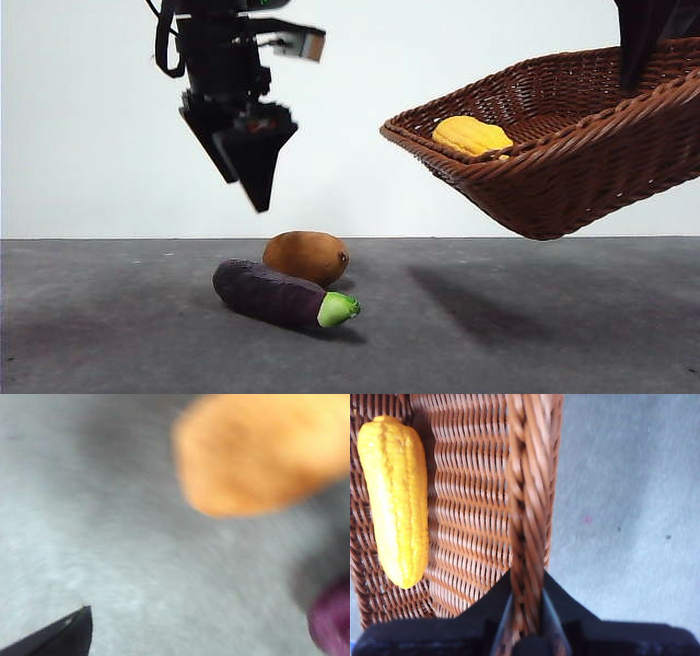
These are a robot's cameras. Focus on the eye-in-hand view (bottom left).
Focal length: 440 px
range to the potato located at (280, 431) (centimetres): 17
horizontal and vertical fingertip correction for the potato located at (280, 431) (centimetres): right by 2, up by 5
